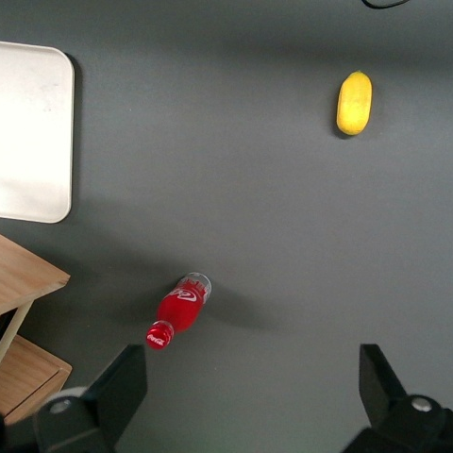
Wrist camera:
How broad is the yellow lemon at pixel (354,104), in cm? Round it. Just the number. 5
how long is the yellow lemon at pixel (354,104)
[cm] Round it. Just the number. 9
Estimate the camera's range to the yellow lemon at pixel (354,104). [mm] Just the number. 510
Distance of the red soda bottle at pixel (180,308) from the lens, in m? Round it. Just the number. 0.48
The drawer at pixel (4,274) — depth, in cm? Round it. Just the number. 37
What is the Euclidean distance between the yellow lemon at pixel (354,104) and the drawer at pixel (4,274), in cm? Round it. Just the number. 47
